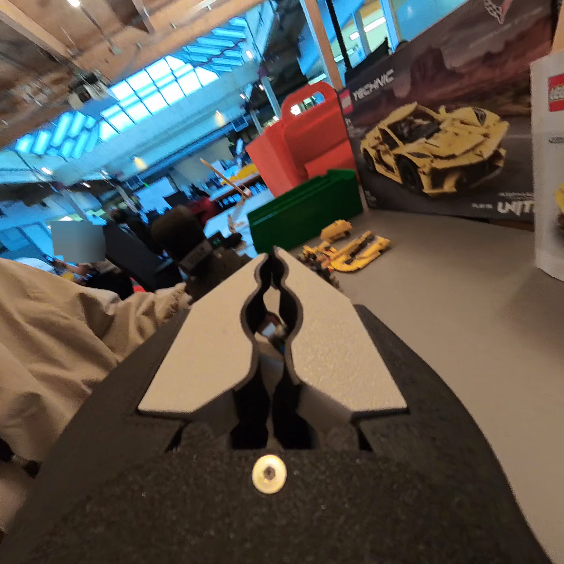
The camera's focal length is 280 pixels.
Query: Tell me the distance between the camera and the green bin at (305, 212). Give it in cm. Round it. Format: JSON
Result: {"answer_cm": 66}
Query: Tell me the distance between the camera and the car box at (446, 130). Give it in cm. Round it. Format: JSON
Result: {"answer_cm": 41}
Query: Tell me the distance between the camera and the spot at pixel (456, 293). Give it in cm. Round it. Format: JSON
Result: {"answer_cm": 32}
